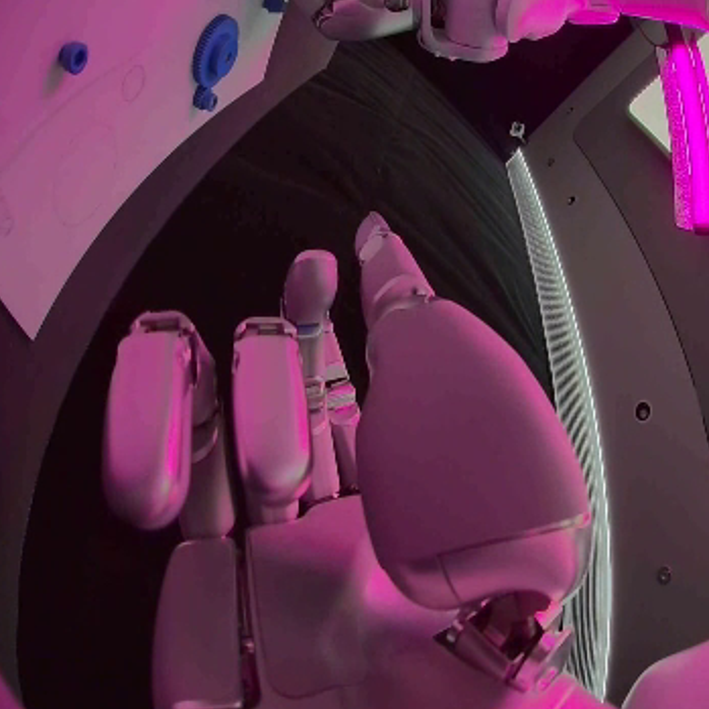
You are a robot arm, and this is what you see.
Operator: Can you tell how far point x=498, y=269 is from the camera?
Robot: 132.0 cm
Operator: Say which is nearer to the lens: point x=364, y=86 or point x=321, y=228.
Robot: Point x=321, y=228
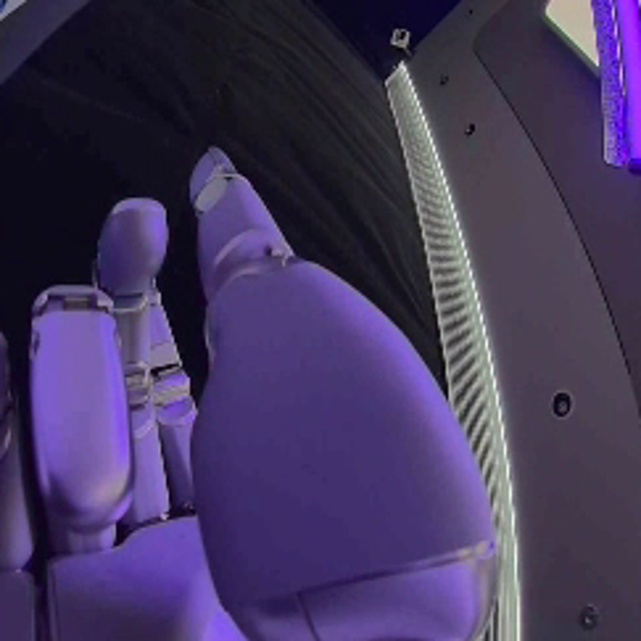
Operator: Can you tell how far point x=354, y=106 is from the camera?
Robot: 197.7 cm
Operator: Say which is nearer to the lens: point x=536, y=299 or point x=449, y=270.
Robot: Point x=536, y=299
